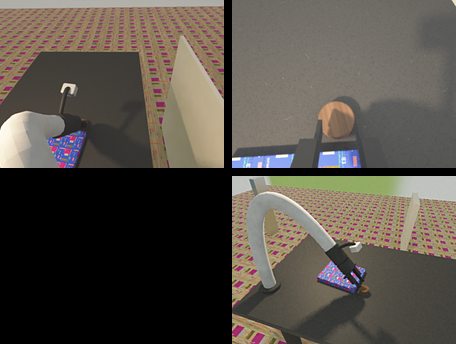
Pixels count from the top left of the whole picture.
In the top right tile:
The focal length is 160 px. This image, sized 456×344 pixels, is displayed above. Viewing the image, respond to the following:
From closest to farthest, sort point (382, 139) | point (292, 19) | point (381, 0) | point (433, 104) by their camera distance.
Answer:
point (382, 139) < point (433, 104) < point (292, 19) < point (381, 0)

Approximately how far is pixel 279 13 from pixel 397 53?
0.222 metres

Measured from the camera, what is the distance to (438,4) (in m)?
0.309

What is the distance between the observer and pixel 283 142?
204 millimetres

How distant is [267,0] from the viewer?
0.310 metres

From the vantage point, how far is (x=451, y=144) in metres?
0.205

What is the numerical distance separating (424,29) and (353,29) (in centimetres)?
12.5

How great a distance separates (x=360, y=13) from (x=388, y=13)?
0.053m

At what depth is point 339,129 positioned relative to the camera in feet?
0.618

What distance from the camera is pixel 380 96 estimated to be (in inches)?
9.07

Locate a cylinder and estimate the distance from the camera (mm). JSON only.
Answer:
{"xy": [336, 120], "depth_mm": 193}

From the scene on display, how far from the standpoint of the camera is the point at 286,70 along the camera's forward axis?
24.6cm

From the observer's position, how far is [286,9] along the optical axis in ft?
0.987

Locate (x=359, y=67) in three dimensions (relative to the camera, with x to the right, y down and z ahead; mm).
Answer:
(25, -26, 250)

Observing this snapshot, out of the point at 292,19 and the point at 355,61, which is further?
the point at 292,19

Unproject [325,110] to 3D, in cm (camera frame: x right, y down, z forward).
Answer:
(-2.2, 3.3, 19.8)

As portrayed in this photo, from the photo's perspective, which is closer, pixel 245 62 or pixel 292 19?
pixel 245 62

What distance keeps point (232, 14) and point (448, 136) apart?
1.301 feet
